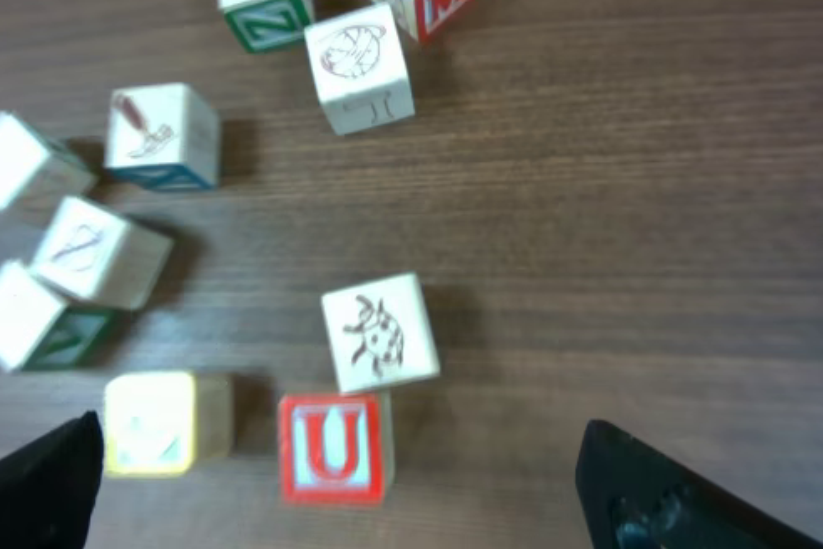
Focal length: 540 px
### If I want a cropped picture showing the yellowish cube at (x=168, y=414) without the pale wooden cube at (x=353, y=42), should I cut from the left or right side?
right

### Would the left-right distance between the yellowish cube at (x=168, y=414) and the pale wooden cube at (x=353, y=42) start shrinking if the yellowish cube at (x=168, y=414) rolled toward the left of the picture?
no

